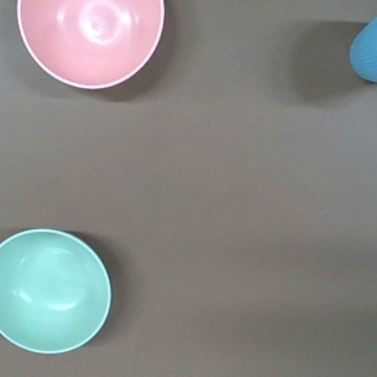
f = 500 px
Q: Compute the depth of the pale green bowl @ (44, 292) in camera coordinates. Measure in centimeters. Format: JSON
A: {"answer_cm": 54.3}
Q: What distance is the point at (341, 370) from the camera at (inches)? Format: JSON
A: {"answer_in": 22.7}
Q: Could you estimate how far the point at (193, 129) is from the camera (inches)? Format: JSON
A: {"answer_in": 21.1}
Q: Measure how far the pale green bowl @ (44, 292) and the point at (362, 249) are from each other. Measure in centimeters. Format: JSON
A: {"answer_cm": 35.3}
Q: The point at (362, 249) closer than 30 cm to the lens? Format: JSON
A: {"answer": false}
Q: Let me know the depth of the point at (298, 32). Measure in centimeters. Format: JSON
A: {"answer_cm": 53.0}
